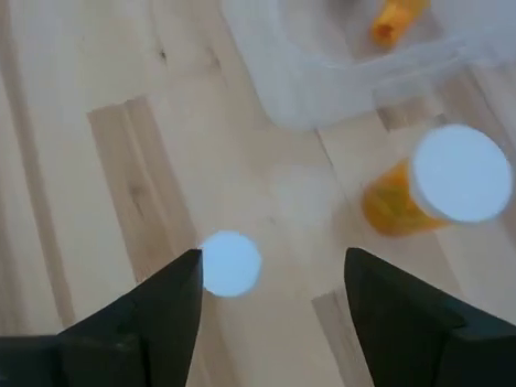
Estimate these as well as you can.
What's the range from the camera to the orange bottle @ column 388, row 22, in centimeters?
Approximately 22.9 cm
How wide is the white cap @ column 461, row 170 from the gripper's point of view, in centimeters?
Approximately 4.4 cm
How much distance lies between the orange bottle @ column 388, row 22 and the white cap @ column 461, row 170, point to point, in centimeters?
Approximately 12.7 cm
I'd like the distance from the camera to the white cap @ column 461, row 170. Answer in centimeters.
Approximately 15.5 cm
